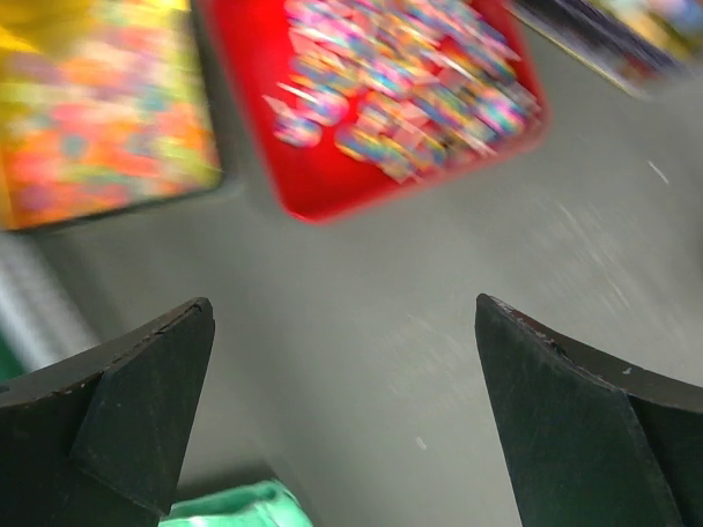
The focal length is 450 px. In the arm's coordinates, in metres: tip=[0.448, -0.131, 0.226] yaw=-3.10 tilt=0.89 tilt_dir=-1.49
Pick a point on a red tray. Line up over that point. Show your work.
Red tray: pixel (310, 192)
Going straight down, the gripper lands at: (359, 279)
Error right in the image: about -0.038 m
Error up in the image: about 0.068 m
Image right, in the arm's axes = (cos(yaw), sin(yaw)) = (cos(-3.10), sin(-3.10)) = (-0.999, -0.042)
Image up, in the arm's axes = (-sin(yaw), cos(yaw)) = (0.042, -0.999)
Move = error right * image right + error up * image up = -0.038 * (-0.999, -0.042) + 0.068 * (0.042, -0.999) = (0.041, -0.066) m
Target = tip + move = (0.448, -0.131) + (0.041, -0.066) = (0.489, -0.197) m
Distance to move = sqrt(0.041^2 + (-0.066)^2) = 0.078 m
Lined up already (within 0.02 m)? 0.078 >= 0.02, so no
